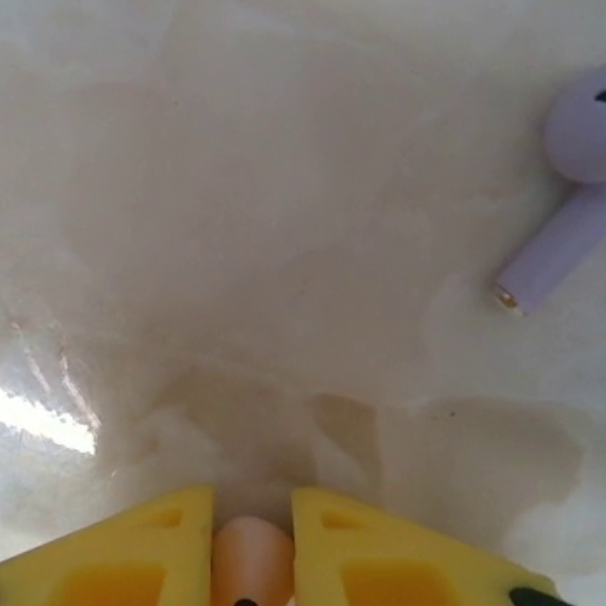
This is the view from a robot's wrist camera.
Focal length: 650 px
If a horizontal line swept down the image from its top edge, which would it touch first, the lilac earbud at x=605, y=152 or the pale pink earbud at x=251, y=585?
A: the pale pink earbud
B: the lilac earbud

B: the lilac earbud

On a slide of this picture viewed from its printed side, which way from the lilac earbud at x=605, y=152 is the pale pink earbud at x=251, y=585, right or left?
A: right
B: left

B: left

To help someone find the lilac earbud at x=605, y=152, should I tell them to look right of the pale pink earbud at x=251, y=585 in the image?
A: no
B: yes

B: yes

